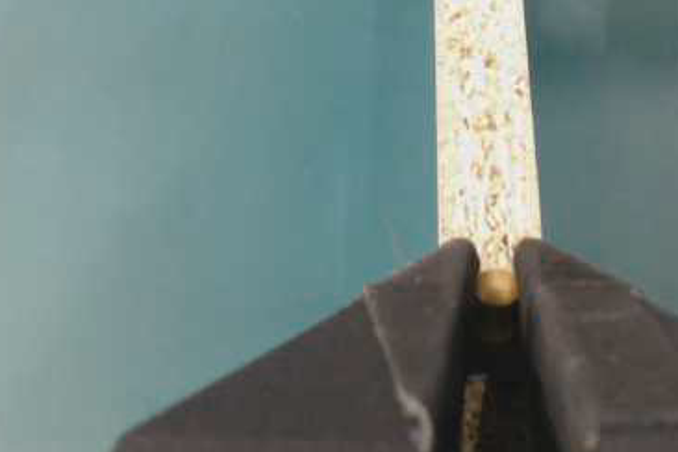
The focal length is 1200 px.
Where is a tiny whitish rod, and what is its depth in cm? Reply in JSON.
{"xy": [471, 75], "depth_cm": 16.5}
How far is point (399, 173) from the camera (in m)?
0.197
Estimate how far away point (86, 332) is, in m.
0.185
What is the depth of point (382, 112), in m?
0.204
